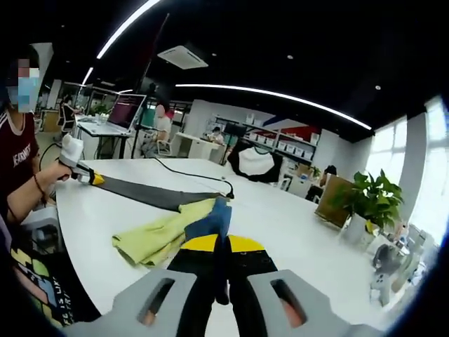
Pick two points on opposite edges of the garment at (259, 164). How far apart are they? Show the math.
Real span ≈ 46.4 cm
Edge pixels: (230, 153), (279, 173)
Span in the image = √((279 - 230)² + (173 - 153)²) = 53 px
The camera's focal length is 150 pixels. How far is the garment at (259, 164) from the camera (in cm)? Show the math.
Depth = focal length · real span / span in the image = 150 · 46.4 / 53 = 131.3 cm
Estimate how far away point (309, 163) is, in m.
4.356
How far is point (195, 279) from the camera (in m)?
0.054
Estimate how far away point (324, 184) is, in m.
2.242
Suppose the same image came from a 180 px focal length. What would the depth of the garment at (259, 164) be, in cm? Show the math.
Depth = focal length · real span / span in the image = 180 · 46.4 / 53 = 157.6 cm
